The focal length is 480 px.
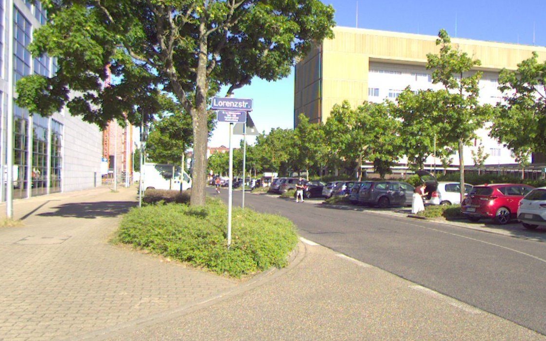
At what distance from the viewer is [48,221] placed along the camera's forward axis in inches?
521

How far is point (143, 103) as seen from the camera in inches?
589

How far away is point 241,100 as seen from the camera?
8111 mm

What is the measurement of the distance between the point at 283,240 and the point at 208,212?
266cm

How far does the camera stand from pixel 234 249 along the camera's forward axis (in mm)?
7980

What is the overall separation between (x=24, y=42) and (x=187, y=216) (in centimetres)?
530

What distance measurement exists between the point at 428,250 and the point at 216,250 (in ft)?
15.7

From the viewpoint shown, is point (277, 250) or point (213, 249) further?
point (277, 250)

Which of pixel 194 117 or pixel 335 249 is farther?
pixel 194 117

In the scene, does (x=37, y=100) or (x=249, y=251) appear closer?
(x=249, y=251)

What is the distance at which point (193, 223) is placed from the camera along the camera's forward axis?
29.8ft

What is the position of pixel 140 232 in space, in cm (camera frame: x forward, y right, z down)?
(920, -254, 115)

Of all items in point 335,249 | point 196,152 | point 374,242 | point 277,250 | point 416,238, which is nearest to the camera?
point 277,250

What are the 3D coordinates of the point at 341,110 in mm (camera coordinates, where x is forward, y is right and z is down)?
(32108, 4618, -3857)

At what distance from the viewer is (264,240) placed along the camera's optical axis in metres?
8.33

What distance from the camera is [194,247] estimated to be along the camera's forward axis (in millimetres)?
8238

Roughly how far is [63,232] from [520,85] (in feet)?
86.7

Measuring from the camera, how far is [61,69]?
10899 millimetres

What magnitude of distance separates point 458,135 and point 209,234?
1571 centimetres

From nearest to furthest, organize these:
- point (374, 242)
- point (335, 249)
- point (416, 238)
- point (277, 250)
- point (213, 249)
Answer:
point (213, 249)
point (277, 250)
point (335, 249)
point (374, 242)
point (416, 238)

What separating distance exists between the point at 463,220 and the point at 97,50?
44.8 ft

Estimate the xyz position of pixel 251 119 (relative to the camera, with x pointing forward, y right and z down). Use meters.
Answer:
(14.01, -0.64, -1.42)

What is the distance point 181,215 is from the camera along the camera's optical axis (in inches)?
378
